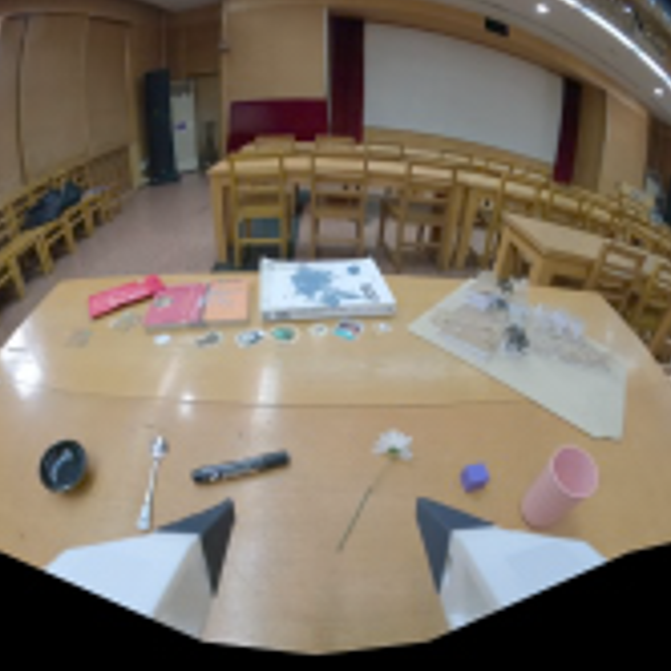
> Verify: the spoon at (151, 483) has smaller depth from the camera than pixel (503, 390).
(A) No
(B) Yes
(B)
> Verify: the white book at (325, 289) has smaller depth from the camera than the black marker at (240, 466).
(A) Yes
(B) No
(B)
> is the camera less than 200 cm away from pixel (256, 147)
(A) Yes
(B) No
(B)
> how far apart the black marker at (240, 466) and the spoon at (151, 483)
(A) 13.2 cm
(B) 7.2 cm
(A)
> Estimate the camera's range to the counter at (329, 398).
(A) 25.9 cm
(B) 56.8 cm
(B)
> I want to know how far the white flower at (390, 446) is from the camera.
(A) 84.5 cm
(B) 28.6 cm
(C) 145.2 cm
(D) 49.1 cm
(D)
> Depth to pixel (147, 345), please.
(A) 18.7 cm
(B) 64.1 cm
(C) 34.7 cm
(D) 10.1 cm
(B)
> How far from the camera would you say pixel (418, 58) is?
(A) 496.3 cm
(B) 293.1 cm
(A)
